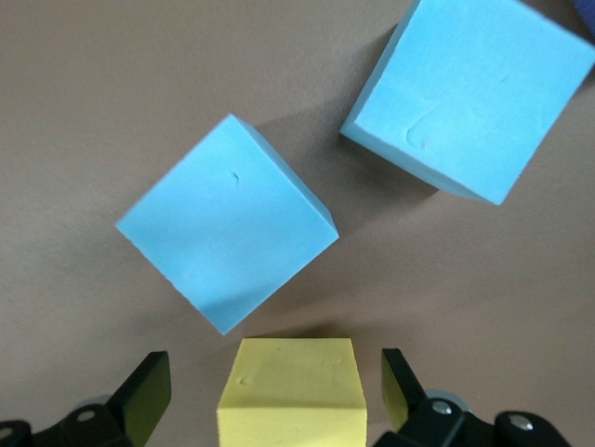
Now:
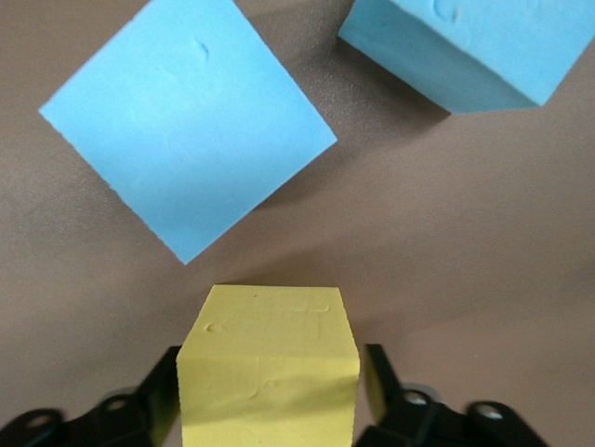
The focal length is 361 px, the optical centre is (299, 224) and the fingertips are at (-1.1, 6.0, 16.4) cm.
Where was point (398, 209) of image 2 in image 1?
[399, 270]
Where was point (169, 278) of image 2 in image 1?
[205, 334]
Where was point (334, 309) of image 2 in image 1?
[346, 361]
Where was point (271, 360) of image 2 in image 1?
[293, 409]
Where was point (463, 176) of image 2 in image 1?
[454, 240]
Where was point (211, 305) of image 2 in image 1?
[242, 359]
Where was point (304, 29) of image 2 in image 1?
[311, 129]
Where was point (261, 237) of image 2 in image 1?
[282, 297]
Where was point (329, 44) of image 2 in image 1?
[333, 138]
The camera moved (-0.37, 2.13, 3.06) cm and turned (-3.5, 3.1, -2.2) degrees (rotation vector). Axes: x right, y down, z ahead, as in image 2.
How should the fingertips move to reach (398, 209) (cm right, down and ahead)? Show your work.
In image 1: (399, 270)
Lens distortion: small
Without the rotation = (399, 270) rotated by (3.5, -3.1, 2.2) degrees = (376, 251)
Parallax in y = 251 − 209 = 42 px
Pixels from centre = 251 − 224 = 27 px
Depth = (focal length × move down − pixels from centre × move ahead) ÷ parallax = (361 × 2.13 − 27 × 3.06) ÷ 42 = (768.93 − 82.62) ÷ 42 = 686.31 ÷ 42 = 16.3 cm
Right of the camera = (x − centre x) × depth ÷ focal length = (398 − 299) × 16.3 ÷ 361 = 4.5 cm
Down from the camera = (y − centre y) × depth ÷ focal length = (209 − 224) × 16.3 ÷ 361 = -0.7 cm
From the fingertips = (right, down, depth) − fingertips = (4.5, -0.7, 16.3) − (-1.1, 6.0, 16.4) = (5.6, -6.7, -0.1) cm
Would closing now pinch that exact spot? no
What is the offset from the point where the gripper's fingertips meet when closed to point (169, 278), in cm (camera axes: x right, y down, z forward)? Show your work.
In image 1: (205, 334)
Lens distortion: small
Without the rotation = (205, 334) rotated by (3.5, -3.1, 2.2) degrees = (182, 308)
Parallax in y = 308 − 278 = 30 px
Pixels from centre = 308 − 224 = 84 px
Depth = (focal length × move down − pixels from centre × move ahead) ÷ parallax = (361 × 2.13 − 84 × 3.06) ÷ 30 = (768.93 − 257.04) ÷ 30 = 511.89 ÷ 30 = 17.1 cm
Right of the camera = (x − centre x) × depth ÷ focal length = (169 − 299) × 17.1 ÷ 361 = -6.2 cm
Down from the camera = (y − centre y) × depth ÷ focal length = (278 − 224) × 17.1 ÷ 361 = 2.6 cm
From the fingertips = (right, down, depth) − fingertips = (-6.2, 2.6, 17.1) − (-1.1, 6.0, 16.4) = (-5.1, -3.4, 0.7) cm
Would closing now pinch that exact spot? no
